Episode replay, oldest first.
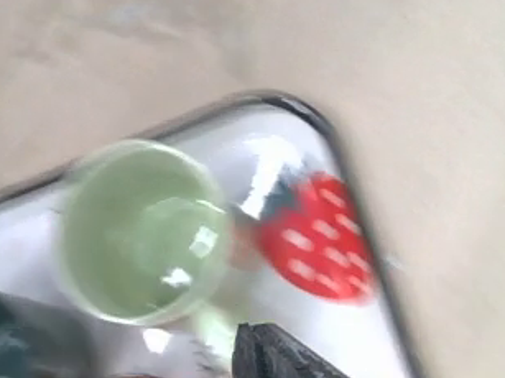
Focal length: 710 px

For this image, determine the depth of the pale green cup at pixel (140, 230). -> I'd estimate 38.1 cm.
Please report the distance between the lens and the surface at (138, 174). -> Around 36.3 cm.
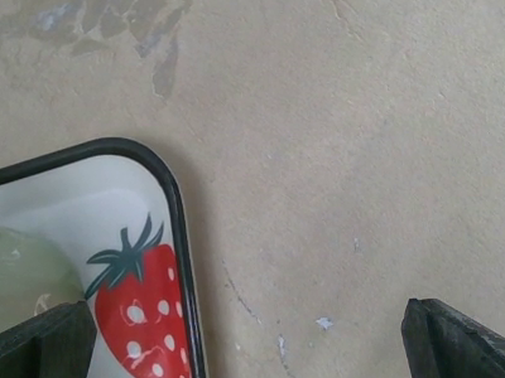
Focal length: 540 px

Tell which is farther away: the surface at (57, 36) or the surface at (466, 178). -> The surface at (57, 36) is further.
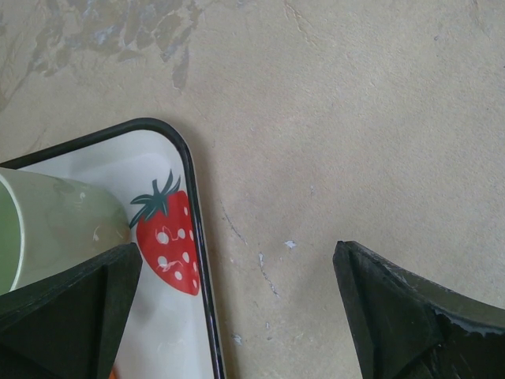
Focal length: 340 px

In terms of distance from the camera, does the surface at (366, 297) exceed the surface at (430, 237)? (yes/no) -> No
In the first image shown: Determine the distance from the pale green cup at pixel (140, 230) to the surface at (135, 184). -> The distance is about 2.9 cm.
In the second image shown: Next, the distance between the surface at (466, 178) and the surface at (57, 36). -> My estimate is 23.6 cm.
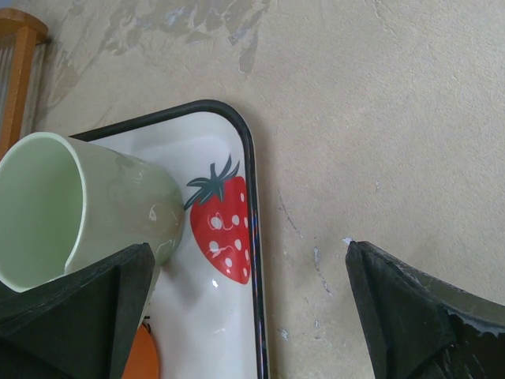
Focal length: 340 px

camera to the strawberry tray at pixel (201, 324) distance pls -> Roughly 23.2 cm.
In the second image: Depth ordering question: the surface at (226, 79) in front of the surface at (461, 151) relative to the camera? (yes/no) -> No
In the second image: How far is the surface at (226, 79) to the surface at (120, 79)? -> That's roughly 6.1 cm.
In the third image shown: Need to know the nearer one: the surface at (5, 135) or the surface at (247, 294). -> Looks like the surface at (247, 294).
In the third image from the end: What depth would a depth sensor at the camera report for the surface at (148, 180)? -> It's about 26.2 cm away.
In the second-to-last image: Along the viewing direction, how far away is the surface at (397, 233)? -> It's about 19.5 cm away.
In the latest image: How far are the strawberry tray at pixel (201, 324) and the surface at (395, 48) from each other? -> I get 21.8 cm.
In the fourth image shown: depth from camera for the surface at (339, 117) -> It's about 21.4 cm away.
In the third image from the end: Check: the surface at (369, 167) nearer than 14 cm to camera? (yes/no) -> No
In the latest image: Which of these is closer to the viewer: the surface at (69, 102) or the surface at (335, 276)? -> The nearer one is the surface at (335, 276).
